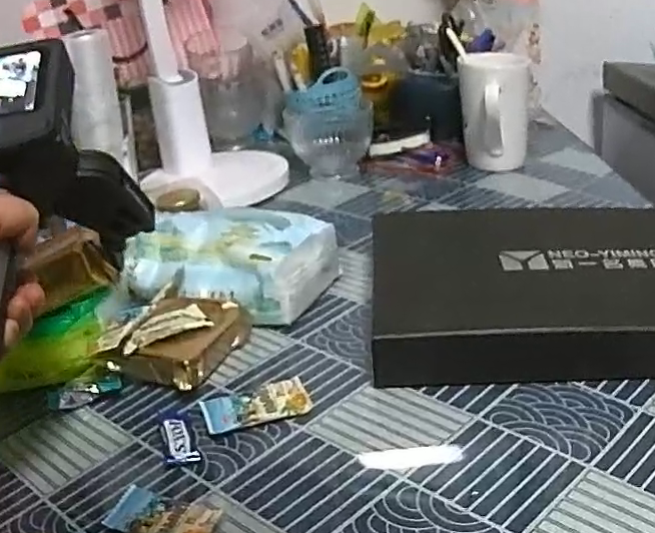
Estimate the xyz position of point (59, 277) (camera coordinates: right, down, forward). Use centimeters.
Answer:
(-17.9, 0.2, 48.5)

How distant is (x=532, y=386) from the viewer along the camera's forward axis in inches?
18.03

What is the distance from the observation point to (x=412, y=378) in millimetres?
466

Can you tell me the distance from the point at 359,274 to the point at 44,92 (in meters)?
0.314

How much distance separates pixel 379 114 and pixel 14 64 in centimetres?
60.4

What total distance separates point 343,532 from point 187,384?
15.2cm

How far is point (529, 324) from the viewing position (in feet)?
1.498

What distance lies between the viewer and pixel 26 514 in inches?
15.35

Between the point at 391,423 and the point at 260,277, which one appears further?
the point at 260,277

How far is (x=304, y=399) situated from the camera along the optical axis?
17.90 inches

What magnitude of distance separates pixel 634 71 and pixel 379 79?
0.369 meters

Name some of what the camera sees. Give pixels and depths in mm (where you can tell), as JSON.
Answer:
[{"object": "black lidded box", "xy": [588, 295], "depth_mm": 482}, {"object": "green packet", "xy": [37, 355]}]

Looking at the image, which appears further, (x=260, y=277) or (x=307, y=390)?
(x=260, y=277)

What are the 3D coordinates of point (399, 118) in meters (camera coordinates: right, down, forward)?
(0.088, -0.184, 0.914)

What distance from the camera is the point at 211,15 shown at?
3.299 feet

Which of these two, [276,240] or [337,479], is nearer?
[337,479]

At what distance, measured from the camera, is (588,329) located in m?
0.447

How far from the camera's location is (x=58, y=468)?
427mm
